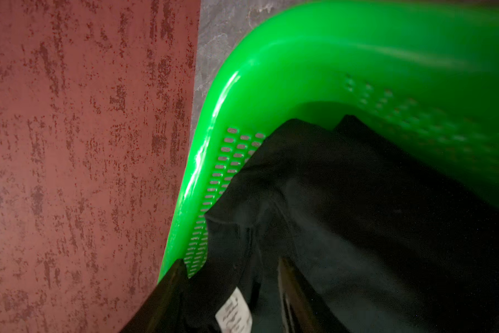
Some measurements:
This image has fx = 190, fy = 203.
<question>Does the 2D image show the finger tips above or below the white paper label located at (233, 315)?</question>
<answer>The finger tips appear above the white paper label located at (233, 315) in the 2D image.</answer>
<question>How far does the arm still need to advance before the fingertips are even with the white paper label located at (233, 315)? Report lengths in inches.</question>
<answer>Close to 0.7 inches.</answer>
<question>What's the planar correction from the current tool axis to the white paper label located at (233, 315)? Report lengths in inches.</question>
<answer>Go 0.1 inches right and 2.9 inches down.</answer>
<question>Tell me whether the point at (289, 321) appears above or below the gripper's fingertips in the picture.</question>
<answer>The point at (289, 321) appears below the gripper's fingertips in the picture.</answer>
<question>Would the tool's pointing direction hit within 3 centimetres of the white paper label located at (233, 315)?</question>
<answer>No.</answer>
